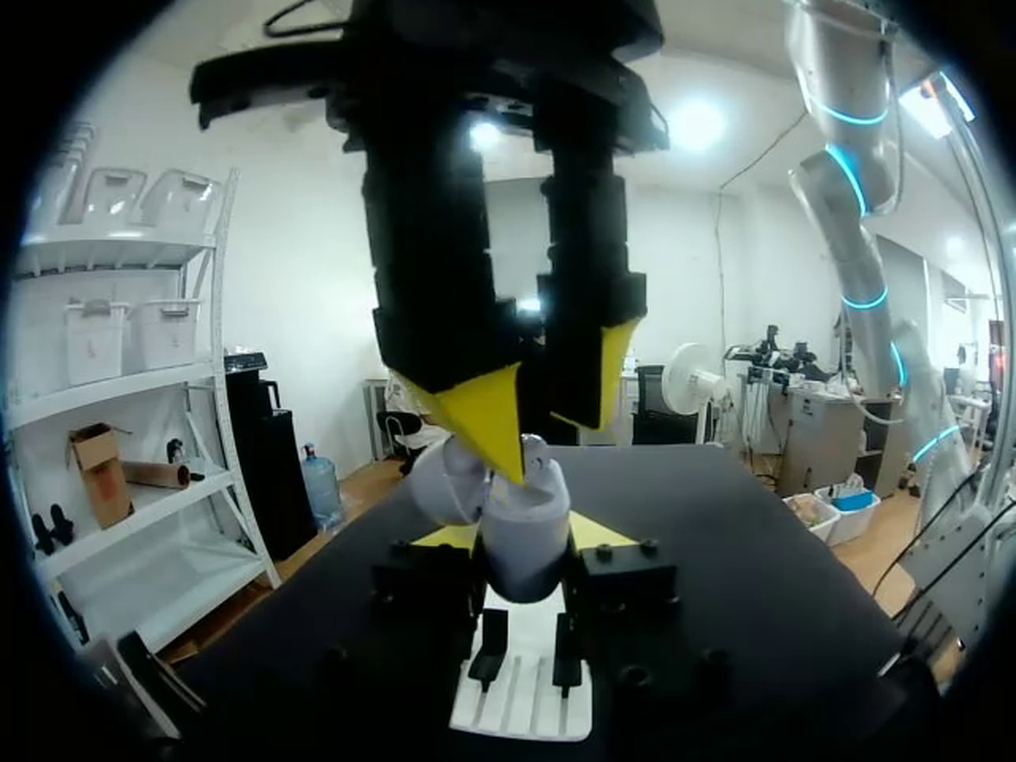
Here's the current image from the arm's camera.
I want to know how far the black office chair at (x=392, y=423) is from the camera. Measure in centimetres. 179.8 cm.
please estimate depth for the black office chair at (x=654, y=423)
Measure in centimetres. 177.5 cm.
